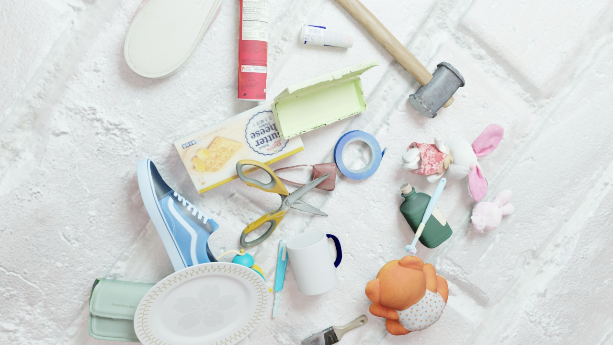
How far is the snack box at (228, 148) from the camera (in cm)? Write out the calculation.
Edge pixels: (192, 181), (300, 137)
Real size ≈ 20.8 cm
Size in the image = √((300 − 192)² + (181 − 137)²) = 117 px
Focal length ≈ 440 px
Depth = focal length × real size / size in the image = 440 × 20.8 / 117 = 78.2 cm
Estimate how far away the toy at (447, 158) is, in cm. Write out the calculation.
Edge pixels: (407, 147), (496, 147)
Real size ≈ 17.0 cm
Size in the image = 496 − 407 = 89 px
Depth = focal length × real size / size in the image = 440 × 17.0 / 89 = 84.0 cm
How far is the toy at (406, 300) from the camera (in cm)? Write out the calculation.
Edge pixels: (387, 331), (444, 278)
Real size ≈ 15.6 cm
Size in the image = √((444 − 387)² + (331 − 278)²) = 78 px
Depth = focal length × real size / size in the image = 440 × 15.6 / 78 = 88.0 cm
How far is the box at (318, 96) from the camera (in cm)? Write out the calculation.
Edge pixels: (272, 102), (378, 64)
Real size ≈ 19.4 cm
Size in the image = √((378 − 272)² + (102 − 64)²) = 113 px
Depth = focal length × real size / size in the image = 440 × 19.4 / 113 = 75.5 cm
